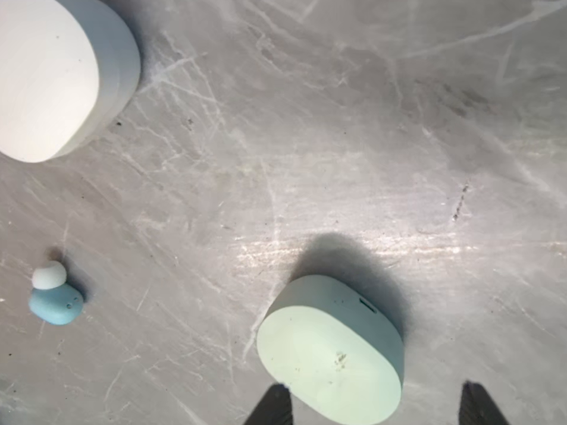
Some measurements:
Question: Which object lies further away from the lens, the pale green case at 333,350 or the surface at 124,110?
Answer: the surface at 124,110

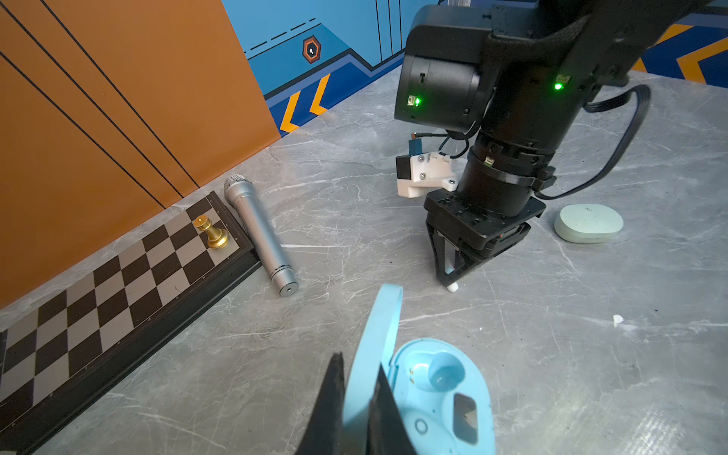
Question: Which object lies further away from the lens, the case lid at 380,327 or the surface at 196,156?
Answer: the surface at 196,156

